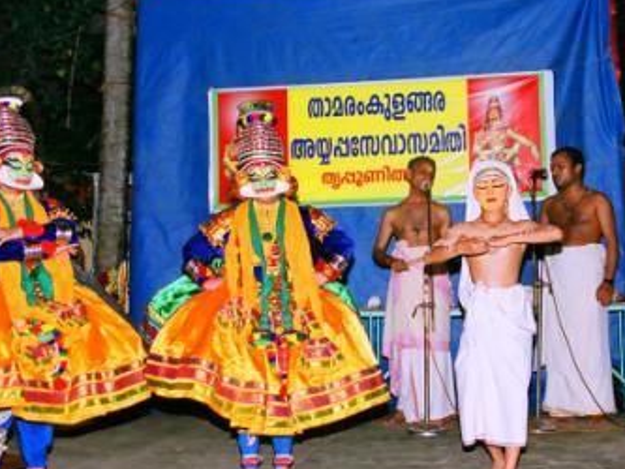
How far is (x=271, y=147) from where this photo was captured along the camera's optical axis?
19.1 ft

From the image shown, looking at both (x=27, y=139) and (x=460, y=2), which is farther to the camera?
(x=460, y=2)

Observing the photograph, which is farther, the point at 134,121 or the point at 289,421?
the point at 134,121

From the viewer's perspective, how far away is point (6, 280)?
220 inches

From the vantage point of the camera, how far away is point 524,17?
8081 millimetres

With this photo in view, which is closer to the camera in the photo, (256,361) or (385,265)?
(256,361)

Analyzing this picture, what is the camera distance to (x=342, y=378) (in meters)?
5.69

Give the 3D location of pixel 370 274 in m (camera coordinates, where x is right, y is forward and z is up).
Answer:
(0.53, 8.44, -0.37)

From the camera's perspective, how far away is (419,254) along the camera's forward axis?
299 inches

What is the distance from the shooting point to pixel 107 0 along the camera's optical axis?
370 inches

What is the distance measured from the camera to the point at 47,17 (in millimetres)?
10665

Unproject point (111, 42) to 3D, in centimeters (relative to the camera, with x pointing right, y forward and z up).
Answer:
(-196, 935, 189)

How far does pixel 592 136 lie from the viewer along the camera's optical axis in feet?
26.1

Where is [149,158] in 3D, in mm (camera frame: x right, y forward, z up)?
(-1516, 8840, 708)

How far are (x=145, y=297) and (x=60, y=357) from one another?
127 inches

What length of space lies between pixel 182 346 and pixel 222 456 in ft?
4.40

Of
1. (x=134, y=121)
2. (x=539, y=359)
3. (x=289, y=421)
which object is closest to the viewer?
(x=289, y=421)

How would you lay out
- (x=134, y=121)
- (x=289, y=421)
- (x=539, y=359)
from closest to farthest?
(x=289, y=421), (x=539, y=359), (x=134, y=121)

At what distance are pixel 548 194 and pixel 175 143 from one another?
11.4 ft

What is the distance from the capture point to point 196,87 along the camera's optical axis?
8824mm

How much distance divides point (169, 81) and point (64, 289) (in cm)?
357

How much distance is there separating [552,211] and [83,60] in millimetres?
5652

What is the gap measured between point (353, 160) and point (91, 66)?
377 centimetres
